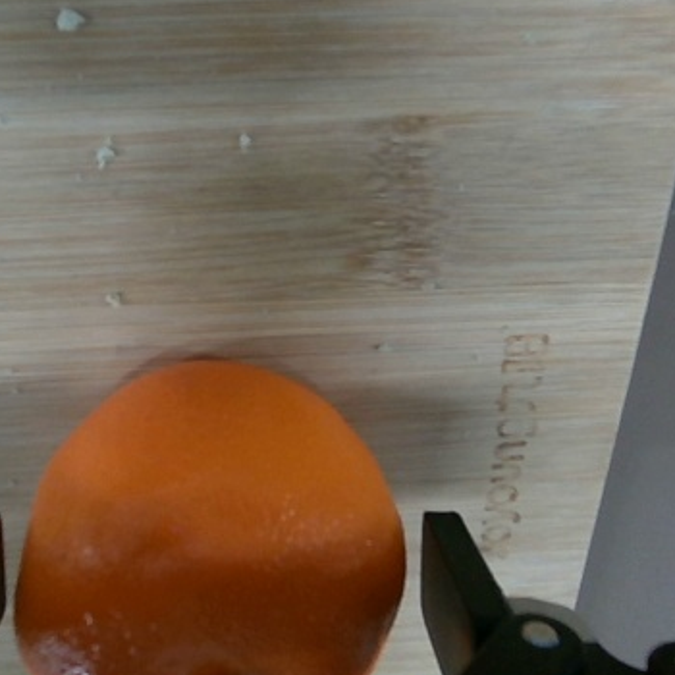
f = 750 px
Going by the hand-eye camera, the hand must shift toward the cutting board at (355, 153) up.
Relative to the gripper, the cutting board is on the right.
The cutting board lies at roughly 0.141 m from the camera.
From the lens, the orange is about 0.120 m away.
